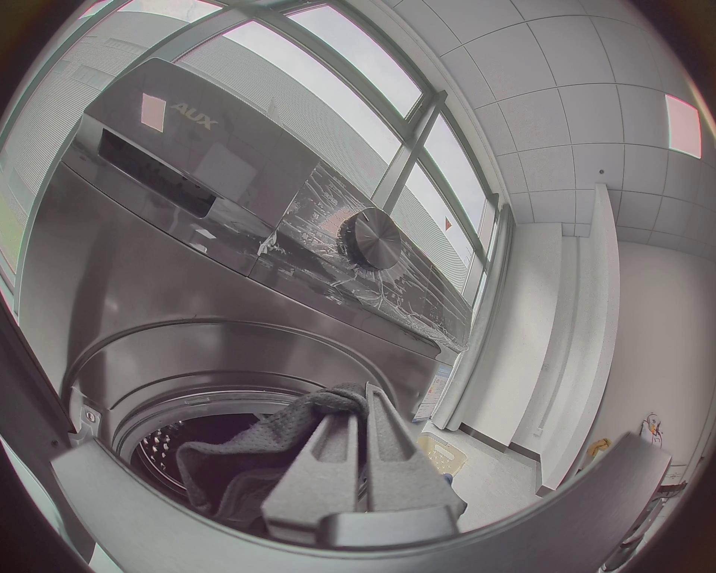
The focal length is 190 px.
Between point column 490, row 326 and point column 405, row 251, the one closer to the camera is point column 405, row 251.
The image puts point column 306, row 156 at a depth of 14.6 centimeters.
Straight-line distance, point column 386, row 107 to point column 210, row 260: 153.7 centimeters.
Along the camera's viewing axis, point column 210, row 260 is 11.5 centimeters out.
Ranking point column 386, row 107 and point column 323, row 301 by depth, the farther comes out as point column 386, row 107.
